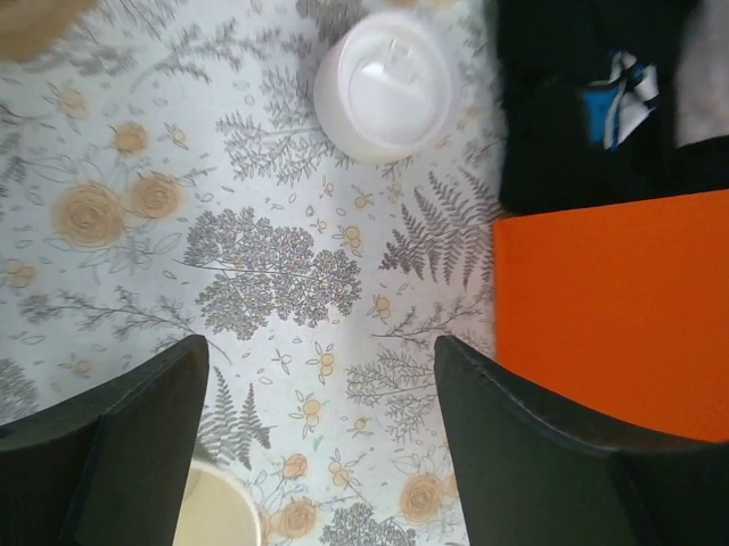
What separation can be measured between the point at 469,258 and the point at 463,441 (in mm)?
307

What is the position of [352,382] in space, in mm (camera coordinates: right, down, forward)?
(-10, 83, 372)

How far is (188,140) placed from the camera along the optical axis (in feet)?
1.037

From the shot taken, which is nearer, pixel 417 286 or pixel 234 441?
pixel 234 441

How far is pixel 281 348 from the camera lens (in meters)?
0.347

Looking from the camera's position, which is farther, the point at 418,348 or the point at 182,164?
the point at 418,348

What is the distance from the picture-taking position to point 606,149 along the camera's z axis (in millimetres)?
434

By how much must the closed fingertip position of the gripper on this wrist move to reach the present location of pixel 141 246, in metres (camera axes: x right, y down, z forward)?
(-0.130, -0.038, 0.156)

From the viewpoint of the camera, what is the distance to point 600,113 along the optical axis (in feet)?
1.361

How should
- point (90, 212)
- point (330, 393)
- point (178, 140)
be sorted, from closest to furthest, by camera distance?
point (90, 212) → point (178, 140) → point (330, 393)

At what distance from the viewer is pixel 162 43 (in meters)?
0.308

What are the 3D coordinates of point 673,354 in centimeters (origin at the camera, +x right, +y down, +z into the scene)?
(17.9, 4.7, 29.5)

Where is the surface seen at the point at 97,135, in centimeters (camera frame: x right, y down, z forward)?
(-16.6, -8.5, 29.2)

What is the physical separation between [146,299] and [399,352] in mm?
193

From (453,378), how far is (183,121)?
0.872 feet

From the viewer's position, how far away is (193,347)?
0.430ft

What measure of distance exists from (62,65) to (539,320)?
37.0 centimetres

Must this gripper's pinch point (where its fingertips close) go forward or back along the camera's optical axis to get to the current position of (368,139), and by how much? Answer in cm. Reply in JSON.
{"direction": "forward", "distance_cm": 17.3}

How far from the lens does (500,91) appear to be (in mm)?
430

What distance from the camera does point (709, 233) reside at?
0.274m

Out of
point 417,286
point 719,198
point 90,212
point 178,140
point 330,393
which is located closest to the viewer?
point 719,198

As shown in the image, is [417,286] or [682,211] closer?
[682,211]

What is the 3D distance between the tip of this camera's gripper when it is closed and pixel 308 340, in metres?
0.211

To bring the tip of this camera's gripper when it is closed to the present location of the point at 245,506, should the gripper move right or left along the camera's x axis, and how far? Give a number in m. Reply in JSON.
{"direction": "left", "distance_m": 0.044}

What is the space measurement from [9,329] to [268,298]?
0.158 metres

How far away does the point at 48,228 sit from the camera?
0.921ft

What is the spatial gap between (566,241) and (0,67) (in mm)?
379
